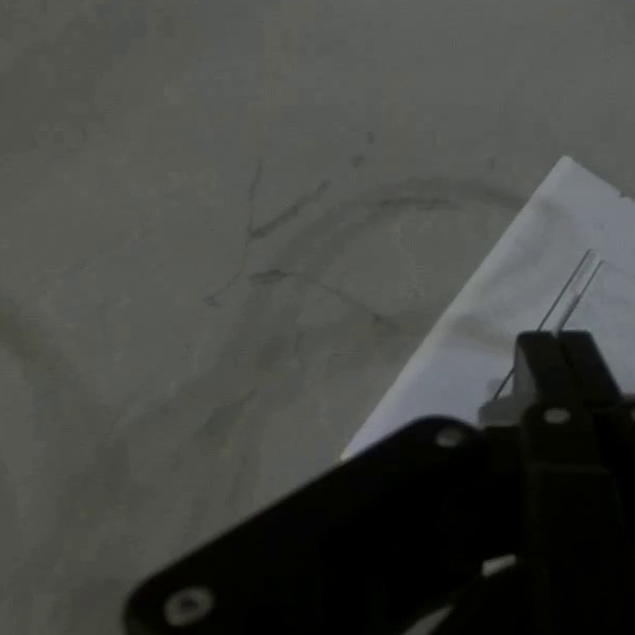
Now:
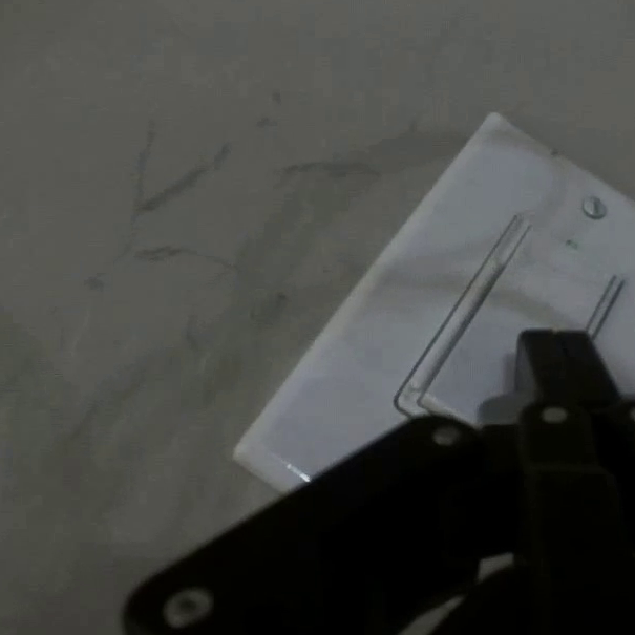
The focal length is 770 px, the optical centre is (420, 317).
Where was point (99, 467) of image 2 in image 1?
[221, 469]
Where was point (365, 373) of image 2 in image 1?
[455, 392]
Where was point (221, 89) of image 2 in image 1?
[320, 129]
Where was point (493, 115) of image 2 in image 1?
[565, 159]
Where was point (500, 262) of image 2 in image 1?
[575, 294]
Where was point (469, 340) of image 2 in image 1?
hidden
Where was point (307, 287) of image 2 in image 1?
[400, 311]
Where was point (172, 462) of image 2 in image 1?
[285, 467]
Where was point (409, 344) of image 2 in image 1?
[494, 367]
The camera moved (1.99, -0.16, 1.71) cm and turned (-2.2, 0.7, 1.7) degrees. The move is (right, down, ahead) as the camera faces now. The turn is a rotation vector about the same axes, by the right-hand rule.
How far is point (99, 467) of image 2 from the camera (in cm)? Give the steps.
Match in image 1: (221, 469)
Lens distortion: small
Without the rotation = (221, 469) rotated by (2.2, -0.7, -1.7) degrees = (217, 445)
Disparity in x = 217 - 99 = 118 px
Pixels from centre = 217 - 420 = -203 px
Depth = (focal length × move right - pixels from centre × move ahead) / disparity = (770 × 1.99 - (-203) × 1.71) / 118 = (1532.3 - (-347.13)) / 118 = 1879.43 / 118 = 15.9 cm
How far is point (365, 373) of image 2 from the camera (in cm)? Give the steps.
Match in image 1: (455, 392)
Lens distortion: small
Without the rotation = (455, 392) rotated by (2.2, -0.7, -1.7) degrees = (447, 361)
Disparity in x = 447 - 365 = 82 px
Pixels from centre = 447 - 420 = 27 px
Depth = (focal length × move right - pixels from centre × move ahead) / disparity = (770 × 1.99 - 27 × 1.71) / 82 = (1532.3 - 46.17) / 82 = 1486.13 / 82 = 18.1 cm
